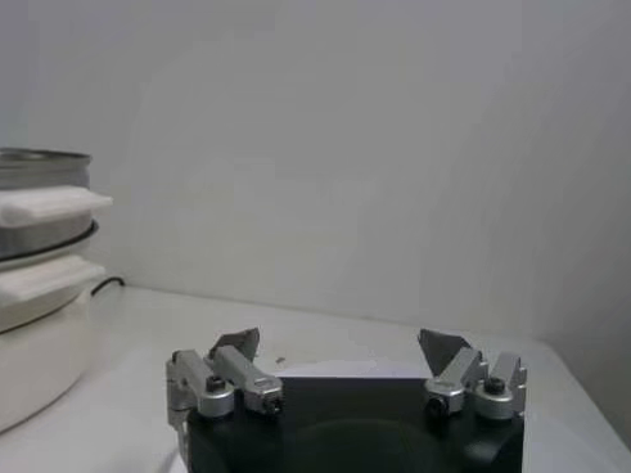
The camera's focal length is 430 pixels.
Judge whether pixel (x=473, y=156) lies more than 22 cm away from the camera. yep
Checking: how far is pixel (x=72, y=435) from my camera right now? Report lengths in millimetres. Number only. 350
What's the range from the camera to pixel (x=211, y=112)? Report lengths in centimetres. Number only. 61.4
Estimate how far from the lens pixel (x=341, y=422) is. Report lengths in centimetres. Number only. 14.1
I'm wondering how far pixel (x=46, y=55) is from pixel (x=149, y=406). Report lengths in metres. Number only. 0.578
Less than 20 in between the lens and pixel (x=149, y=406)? yep
